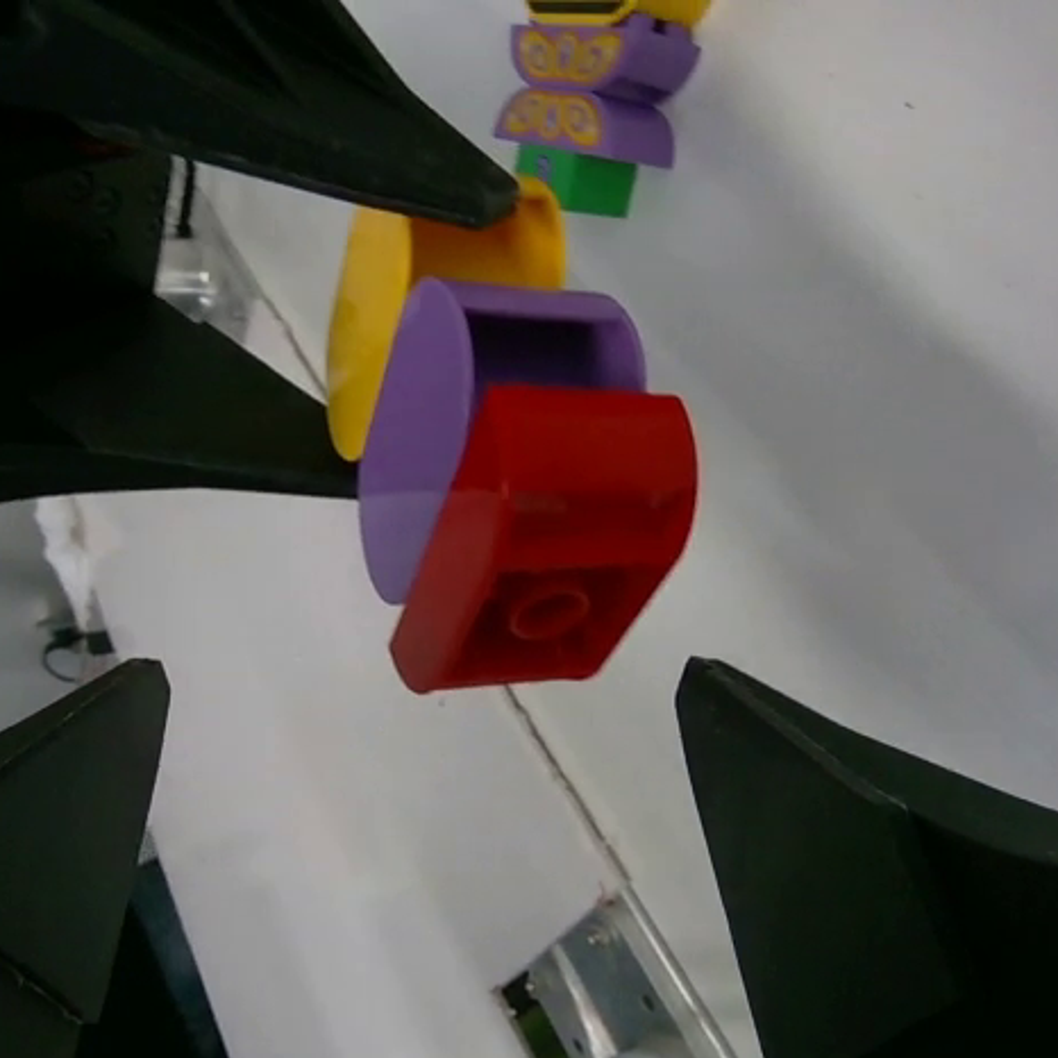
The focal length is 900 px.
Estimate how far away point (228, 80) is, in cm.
13.4
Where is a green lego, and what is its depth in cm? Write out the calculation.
Location: (589, 182)
Opposite edges: (568, 210), (579, 155)
Size in pixels = sqrt((579 - 568)^2 + (210 - 155)^2) = 56 px
Real size: about 1.8 cm
Distance = focal length * real size / size in pixels = 900 * 1.8 / 56 = 28.9 cm
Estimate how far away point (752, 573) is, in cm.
30.3
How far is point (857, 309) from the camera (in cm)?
26.1
